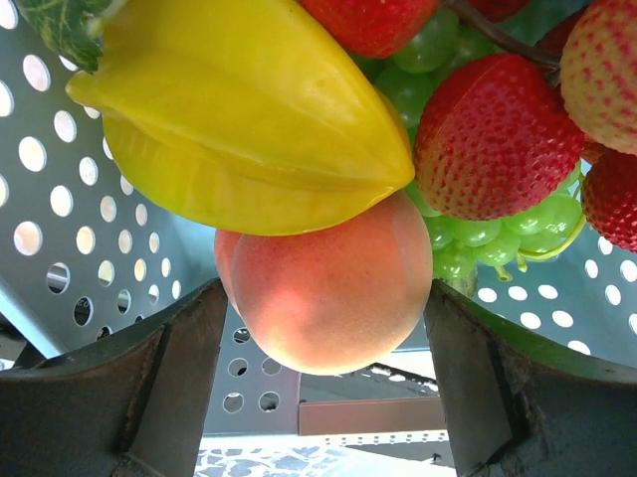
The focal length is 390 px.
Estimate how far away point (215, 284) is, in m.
0.139
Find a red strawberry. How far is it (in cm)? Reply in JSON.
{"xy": [499, 144], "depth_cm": 8.1}
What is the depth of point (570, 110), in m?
0.070
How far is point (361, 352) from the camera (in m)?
0.112
